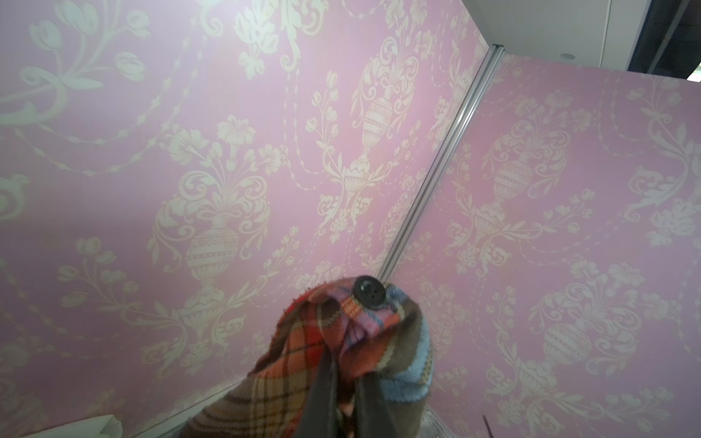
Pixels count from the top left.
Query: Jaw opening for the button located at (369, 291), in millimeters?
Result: The physical width of the button located at (369, 291) comes out to 12mm.
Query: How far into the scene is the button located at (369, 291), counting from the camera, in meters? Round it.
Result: In this image, the depth of the button located at (369, 291) is roughly 0.09m.
